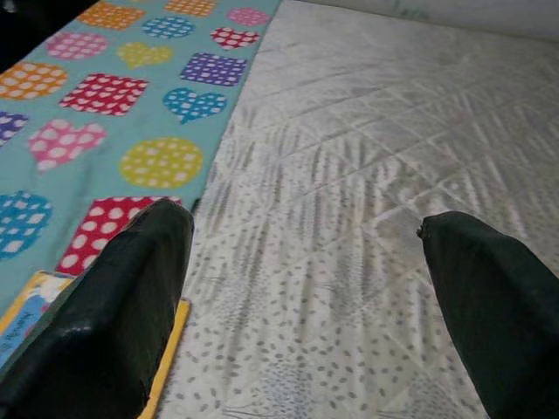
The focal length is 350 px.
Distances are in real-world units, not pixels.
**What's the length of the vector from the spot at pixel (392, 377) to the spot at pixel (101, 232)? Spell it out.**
Forty-one centimetres

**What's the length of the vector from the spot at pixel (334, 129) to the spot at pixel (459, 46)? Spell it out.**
Sixty-nine centimetres

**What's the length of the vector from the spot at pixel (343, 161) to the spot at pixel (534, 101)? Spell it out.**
Sixty-two centimetres

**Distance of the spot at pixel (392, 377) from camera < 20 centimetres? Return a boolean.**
False

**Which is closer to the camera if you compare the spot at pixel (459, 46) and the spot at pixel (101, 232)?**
The spot at pixel (101, 232)

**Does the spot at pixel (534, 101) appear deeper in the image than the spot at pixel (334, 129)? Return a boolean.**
True

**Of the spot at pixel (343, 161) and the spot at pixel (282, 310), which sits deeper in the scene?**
The spot at pixel (343, 161)

